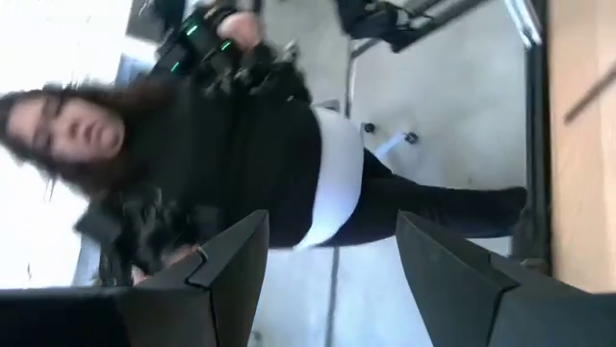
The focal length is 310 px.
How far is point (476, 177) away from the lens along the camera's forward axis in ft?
4.44

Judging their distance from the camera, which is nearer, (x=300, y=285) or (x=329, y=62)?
(x=300, y=285)

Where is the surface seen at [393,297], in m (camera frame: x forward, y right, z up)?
(1.658, 0.462, -0.671)

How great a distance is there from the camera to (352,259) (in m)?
2.02

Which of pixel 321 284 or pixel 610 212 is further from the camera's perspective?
pixel 321 284

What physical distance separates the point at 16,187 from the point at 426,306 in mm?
3613

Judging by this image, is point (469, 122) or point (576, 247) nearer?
point (576, 247)

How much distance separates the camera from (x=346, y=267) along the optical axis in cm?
205.6

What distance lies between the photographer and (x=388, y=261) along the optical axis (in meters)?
1.73

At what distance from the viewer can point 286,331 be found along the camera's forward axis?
8.750 ft

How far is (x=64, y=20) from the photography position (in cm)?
337.4

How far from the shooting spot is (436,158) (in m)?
1.56

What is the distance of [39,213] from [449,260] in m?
3.62

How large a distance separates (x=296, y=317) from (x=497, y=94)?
2135 mm

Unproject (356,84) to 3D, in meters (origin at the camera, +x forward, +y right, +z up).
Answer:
(2.317, 0.373, 0.643)

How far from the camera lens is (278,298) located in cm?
288.1

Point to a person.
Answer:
[240, 155]
